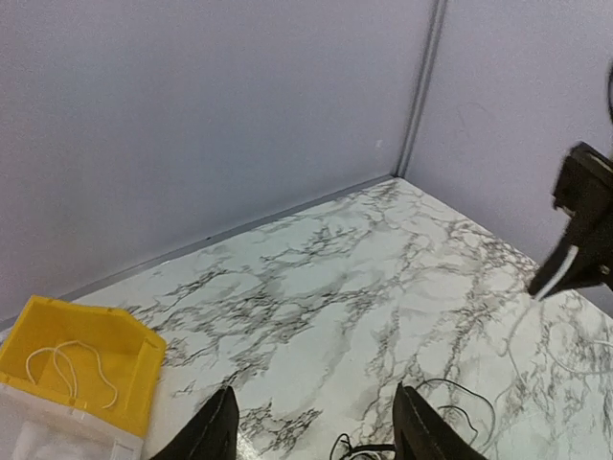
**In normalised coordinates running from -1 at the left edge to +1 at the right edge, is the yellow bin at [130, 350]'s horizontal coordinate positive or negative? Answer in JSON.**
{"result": "negative"}

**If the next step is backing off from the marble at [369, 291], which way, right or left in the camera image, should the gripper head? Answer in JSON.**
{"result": "left"}

